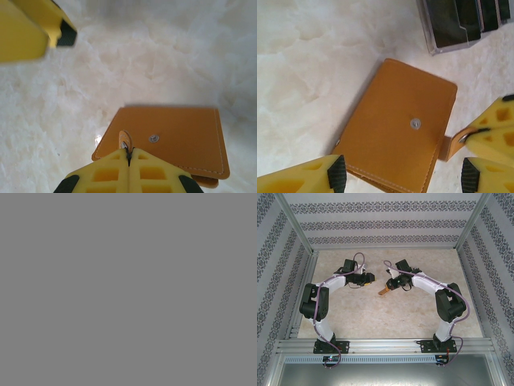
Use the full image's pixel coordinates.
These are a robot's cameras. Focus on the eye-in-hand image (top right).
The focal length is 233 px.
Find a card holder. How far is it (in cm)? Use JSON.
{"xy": [397, 128], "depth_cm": 19.2}
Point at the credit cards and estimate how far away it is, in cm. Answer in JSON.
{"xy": [465, 1], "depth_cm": 26.4}
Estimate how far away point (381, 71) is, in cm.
21.5
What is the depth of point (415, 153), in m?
0.185
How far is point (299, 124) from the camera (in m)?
0.165
